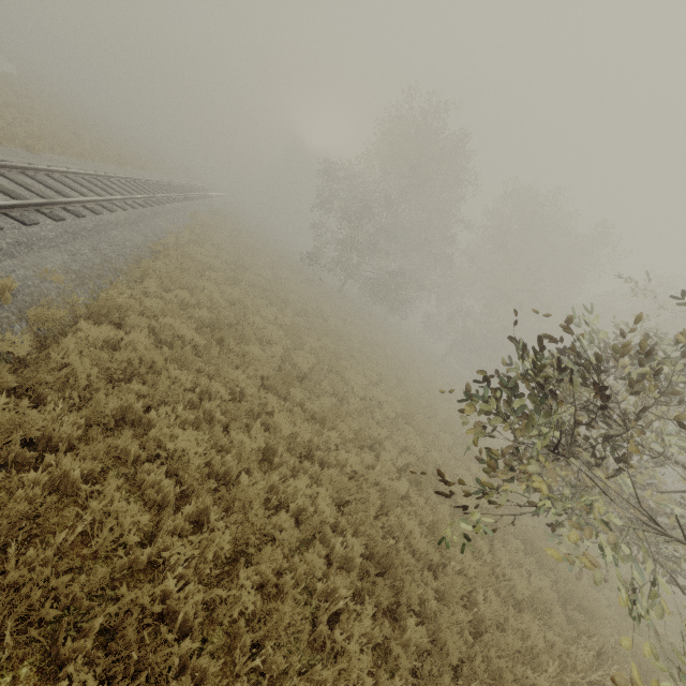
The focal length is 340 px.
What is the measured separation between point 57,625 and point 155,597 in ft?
2.60

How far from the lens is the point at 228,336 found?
886cm

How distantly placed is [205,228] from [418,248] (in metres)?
18.1

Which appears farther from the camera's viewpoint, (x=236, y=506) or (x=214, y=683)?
(x=236, y=506)

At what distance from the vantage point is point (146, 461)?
500 cm

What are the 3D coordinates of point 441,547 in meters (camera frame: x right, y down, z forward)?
(1.96, 4.08, 6.85)

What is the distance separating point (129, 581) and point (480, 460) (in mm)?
4453

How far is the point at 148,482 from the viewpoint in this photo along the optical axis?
4.53 meters

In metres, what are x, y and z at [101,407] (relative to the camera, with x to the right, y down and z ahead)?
(-3.44, 0.92, 4.88)

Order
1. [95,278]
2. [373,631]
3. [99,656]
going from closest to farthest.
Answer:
[99,656] < [373,631] < [95,278]

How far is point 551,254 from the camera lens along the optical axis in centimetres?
3166

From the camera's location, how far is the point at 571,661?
19.5 ft

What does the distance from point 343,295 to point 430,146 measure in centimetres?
1407

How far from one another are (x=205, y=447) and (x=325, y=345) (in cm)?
942

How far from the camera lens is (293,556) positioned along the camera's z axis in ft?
16.8

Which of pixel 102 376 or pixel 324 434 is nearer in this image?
pixel 102 376

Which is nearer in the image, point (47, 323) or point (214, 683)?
point (214, 683)

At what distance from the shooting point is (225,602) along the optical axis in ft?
13.2

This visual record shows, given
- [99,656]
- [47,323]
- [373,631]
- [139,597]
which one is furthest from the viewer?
[47,323]

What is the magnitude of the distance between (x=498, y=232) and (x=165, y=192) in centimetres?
2690

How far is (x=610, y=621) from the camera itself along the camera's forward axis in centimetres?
901

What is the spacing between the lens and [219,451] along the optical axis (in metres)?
5.97

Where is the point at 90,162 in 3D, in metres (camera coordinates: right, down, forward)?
(-12.68, -9.07, 17.23)
